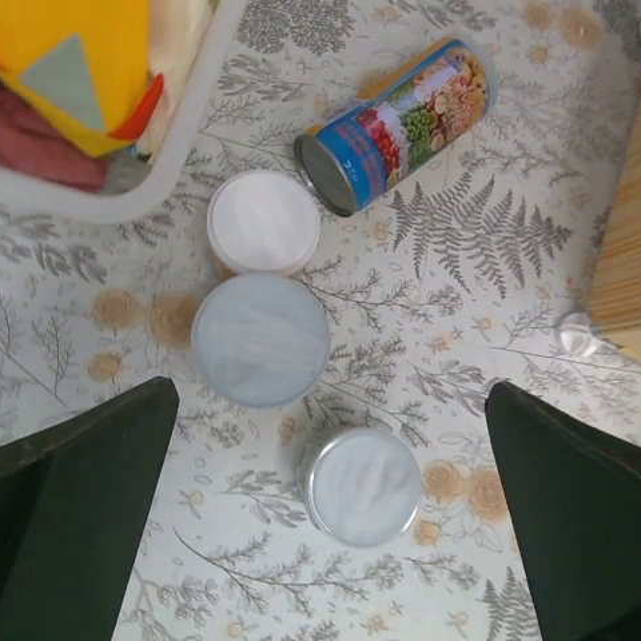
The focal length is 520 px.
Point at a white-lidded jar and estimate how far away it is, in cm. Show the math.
Location: (265, 222)
Opposite edges: (207, 222), (321, 222)
Size in the image = 321 - 207 = 114 px
Real size ≈ 6.6 cm
Depth = focal length * real size / size in the image = 520 * 6.6 / 114 = 30.1 cm
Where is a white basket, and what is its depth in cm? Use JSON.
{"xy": [176, 148], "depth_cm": 26.5}
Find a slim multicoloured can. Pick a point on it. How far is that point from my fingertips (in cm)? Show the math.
Where the fingertips would meet: pixel (324, 392), depth ≈ 14.9 cm
Slim multicoloured can: pixel (402, 123), depth ≈ 33.7 cm
Forward = object depth - fingertip depth = 33.7 - 14.9 = 18.8 cm
Right of the fingertips ≈ 4.6 cm
Down from the fingertips ≈ -15.1 cm
Total distance = sqrt(forward^2 + right^2 + down^2) = sqrt(18.8^2 + 4.6^2 + (-15.1)^2) = 24.5 cm
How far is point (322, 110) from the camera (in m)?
0.398
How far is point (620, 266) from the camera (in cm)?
39.2
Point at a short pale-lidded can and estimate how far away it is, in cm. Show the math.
Location: (362, 485)
Opposite edges: (299, 487), (422, 487)
Size in the image = 422 - 299 = 123 px
Real size ≈ 7.2 cm
Depth = focal length * real size / size in the image = 520 * 7.2 / 123 = 30.4 cm
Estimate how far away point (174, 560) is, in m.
0.335
